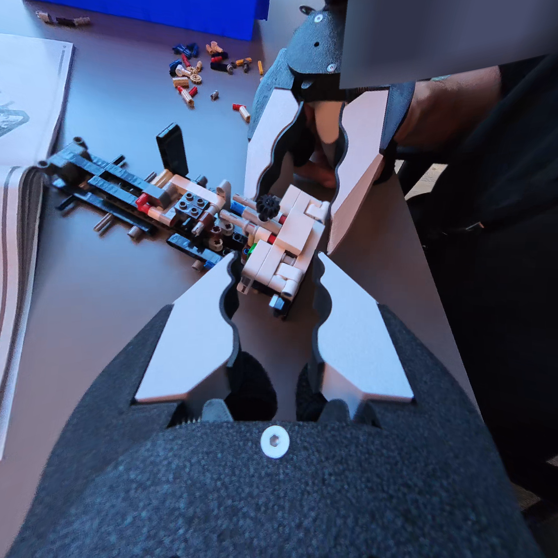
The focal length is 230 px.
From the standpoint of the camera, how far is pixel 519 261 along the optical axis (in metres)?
0.182

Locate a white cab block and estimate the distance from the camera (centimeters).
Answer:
[289, 241], 13.4 centimeters

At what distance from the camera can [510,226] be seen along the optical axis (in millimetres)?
192

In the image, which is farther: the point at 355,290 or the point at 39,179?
the point at 39,179

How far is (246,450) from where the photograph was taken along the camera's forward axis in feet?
0.158

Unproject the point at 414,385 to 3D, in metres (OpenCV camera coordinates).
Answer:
(0.038, 0.030, 0.065)

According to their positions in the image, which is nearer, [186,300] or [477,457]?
[477,457]

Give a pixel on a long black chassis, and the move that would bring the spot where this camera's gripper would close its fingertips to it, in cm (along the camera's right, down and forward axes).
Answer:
(99, 184), offset (-13.6, -5.7, 2.5)

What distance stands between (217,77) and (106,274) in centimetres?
27.3

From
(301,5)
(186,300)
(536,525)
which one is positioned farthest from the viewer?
(301,5)

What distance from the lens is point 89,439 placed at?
53mm

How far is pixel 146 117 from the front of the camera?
23.7cm

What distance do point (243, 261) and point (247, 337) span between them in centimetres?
5.7

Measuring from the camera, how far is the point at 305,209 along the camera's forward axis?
5.88 inches

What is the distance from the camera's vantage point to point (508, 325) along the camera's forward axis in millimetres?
188

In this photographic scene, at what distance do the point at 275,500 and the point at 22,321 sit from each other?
19.4 cm

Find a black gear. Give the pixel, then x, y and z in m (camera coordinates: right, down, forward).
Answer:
(267, 207), at (-0.006, -0.039, 0.126)

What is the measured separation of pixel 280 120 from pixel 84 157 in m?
0.156

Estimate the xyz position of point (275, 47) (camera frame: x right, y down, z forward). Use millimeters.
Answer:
(-4, -335, 338)

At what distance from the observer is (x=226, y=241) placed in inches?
6.81

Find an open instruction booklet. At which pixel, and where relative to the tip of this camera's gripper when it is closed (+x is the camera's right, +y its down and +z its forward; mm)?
[27,121], offset (-218, -122, 50)
